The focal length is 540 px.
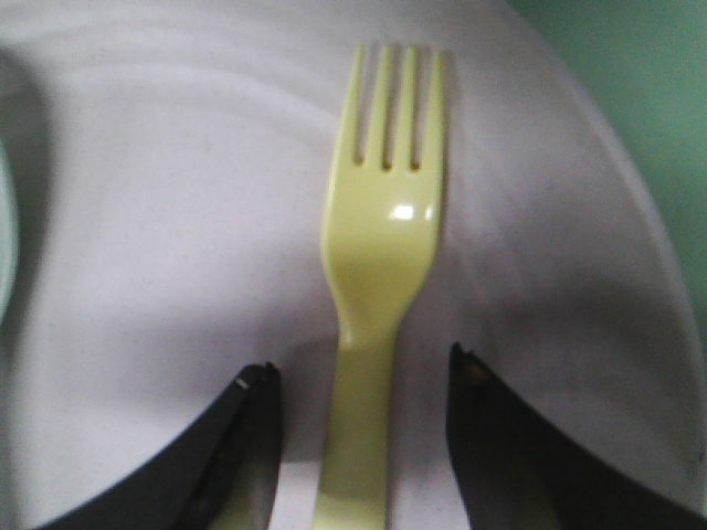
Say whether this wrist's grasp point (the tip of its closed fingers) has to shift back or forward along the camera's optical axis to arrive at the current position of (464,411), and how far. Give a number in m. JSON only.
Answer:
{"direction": "back", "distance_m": 0.017}

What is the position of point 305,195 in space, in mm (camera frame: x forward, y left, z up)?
(124, 10, 13)

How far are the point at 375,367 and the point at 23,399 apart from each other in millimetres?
88

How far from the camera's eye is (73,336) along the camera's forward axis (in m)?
0.132

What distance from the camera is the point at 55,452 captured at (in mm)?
136

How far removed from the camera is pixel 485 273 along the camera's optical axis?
0.123m

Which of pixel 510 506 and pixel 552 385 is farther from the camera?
pixel 552 385

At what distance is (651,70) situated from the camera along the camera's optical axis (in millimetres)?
116

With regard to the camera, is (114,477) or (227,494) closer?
(227,494)

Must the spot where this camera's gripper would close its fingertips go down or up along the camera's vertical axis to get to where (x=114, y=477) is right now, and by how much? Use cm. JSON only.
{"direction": "down", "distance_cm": 2.4}

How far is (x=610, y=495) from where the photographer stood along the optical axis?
66 mm

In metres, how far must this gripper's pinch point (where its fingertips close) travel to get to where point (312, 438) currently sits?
0.021

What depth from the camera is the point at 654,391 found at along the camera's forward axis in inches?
4.32

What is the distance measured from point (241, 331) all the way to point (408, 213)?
0.049m

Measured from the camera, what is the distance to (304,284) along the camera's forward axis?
127 mm

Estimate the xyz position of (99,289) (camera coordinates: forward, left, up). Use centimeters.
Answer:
(13.0, 5.9, -0.9)

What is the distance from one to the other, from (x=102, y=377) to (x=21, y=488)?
3.8 centimetres

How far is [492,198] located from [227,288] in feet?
0.210

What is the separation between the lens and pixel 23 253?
12.9cm

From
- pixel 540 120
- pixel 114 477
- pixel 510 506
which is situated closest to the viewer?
pixel 510 506

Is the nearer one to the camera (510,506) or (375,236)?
(510,506)

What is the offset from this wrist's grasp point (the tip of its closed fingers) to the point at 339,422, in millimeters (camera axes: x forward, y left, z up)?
(6, 5, -6)

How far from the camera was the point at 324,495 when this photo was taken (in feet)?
0.407

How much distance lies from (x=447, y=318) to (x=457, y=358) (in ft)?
0.040

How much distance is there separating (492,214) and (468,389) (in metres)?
0.042

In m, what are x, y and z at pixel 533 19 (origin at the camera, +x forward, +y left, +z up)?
(0.116, -0.039, 0.049)

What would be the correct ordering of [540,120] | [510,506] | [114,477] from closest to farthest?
[510,506] < [540,120] < [114,477]
